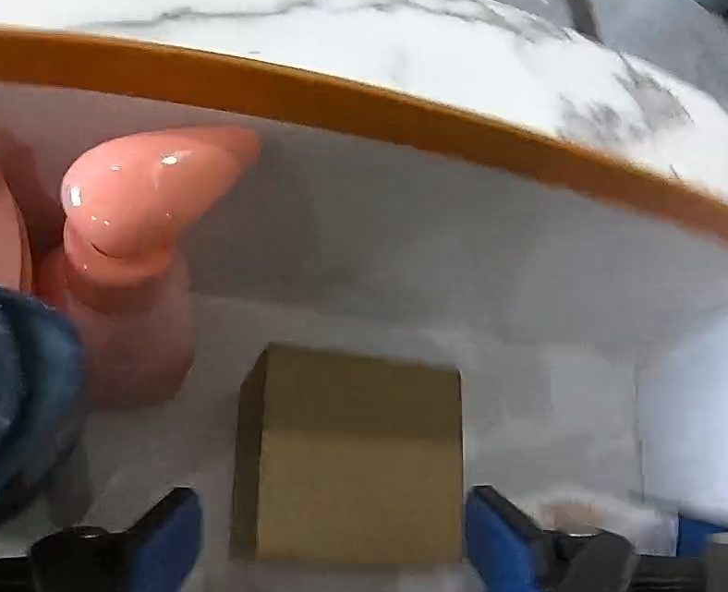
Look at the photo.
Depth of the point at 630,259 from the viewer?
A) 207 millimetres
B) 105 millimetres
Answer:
A)
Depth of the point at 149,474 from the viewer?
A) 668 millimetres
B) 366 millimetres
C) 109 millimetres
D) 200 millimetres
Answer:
D)
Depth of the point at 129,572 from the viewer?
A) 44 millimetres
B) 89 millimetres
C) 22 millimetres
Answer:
B)
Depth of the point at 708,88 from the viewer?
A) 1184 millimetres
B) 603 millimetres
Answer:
A)
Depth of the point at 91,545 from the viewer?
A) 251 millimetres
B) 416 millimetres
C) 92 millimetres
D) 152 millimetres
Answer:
C)
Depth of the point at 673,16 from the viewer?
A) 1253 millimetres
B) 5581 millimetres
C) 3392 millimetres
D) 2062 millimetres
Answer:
A)
